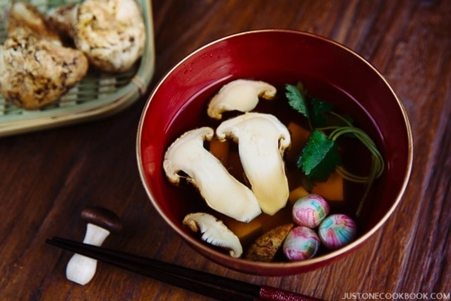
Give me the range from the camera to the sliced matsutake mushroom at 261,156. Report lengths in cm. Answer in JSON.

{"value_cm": 35.8}

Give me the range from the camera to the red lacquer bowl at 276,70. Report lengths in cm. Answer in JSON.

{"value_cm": 38.8}

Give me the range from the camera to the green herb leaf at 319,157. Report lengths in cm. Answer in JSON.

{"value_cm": 35.7}

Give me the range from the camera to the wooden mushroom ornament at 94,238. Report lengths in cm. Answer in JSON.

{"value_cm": 37.6}

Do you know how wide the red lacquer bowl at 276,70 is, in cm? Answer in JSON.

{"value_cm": 12.2}

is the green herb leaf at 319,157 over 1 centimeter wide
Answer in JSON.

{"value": true}

